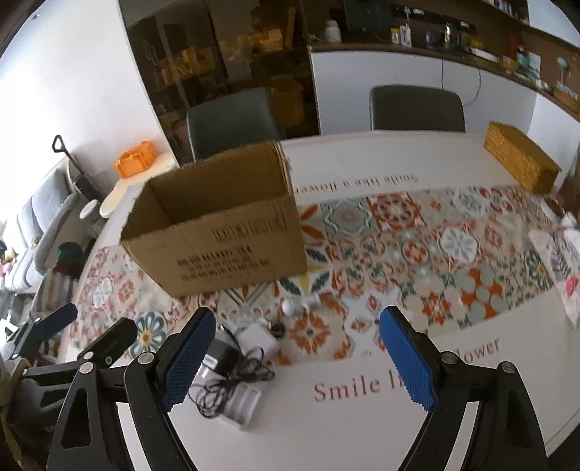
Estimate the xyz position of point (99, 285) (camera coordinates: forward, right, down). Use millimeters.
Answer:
(412, -449, 110)

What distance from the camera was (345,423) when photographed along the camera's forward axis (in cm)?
20.2

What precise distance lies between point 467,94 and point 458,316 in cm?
123.0

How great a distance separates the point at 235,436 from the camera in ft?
0.677

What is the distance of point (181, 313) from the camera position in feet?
1.107

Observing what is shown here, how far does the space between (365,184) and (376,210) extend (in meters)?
0.080

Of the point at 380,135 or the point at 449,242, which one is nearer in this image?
the point at 449,242

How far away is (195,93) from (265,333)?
1227mm

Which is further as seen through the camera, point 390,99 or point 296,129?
point 296,129

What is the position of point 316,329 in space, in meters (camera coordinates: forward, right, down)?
(0.290, 0.034, 0.123)

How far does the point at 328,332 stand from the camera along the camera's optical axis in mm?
285

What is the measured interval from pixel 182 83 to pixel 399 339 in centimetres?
134.2

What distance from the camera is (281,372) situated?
0.848 feet

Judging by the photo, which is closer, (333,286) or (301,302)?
(301,302)

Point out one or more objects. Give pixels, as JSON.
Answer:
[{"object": "wicker box", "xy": [521, 160]}]

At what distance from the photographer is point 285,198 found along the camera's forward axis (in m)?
0.238

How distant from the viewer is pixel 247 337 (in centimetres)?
26.9

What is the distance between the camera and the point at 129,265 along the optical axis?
1.431 feet
